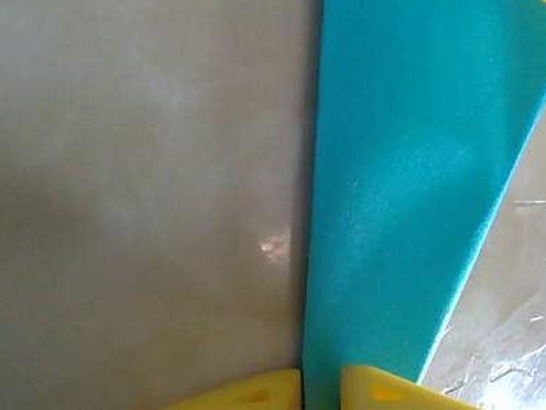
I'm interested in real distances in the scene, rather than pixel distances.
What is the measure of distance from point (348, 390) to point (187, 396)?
2.5cm

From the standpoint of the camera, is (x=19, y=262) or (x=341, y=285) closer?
(x=19, y=262)

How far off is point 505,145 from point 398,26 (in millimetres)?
35

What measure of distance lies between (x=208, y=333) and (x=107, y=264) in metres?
0.019

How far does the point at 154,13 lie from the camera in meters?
0.068

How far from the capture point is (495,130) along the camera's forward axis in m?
0.098

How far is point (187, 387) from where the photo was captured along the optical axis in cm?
8.4

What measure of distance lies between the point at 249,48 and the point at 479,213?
0.056 m

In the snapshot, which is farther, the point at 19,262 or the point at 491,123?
the point at 491,123

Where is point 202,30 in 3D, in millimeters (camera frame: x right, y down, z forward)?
(-9, -23, 71)

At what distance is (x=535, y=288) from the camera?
12.3 centimetres

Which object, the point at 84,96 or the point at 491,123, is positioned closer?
the point at 84,96

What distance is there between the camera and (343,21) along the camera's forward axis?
7.8 cm

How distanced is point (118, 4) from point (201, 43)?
0.011 metres

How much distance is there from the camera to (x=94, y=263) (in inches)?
2.84

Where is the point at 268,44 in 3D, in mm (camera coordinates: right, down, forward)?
(0, -23, 76)

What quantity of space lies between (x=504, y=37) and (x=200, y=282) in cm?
6.7

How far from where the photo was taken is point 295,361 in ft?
0.303

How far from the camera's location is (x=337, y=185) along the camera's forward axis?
0.279ft

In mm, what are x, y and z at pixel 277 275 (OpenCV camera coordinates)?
(1, 11, 87)

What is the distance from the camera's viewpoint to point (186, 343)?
82 millimetres
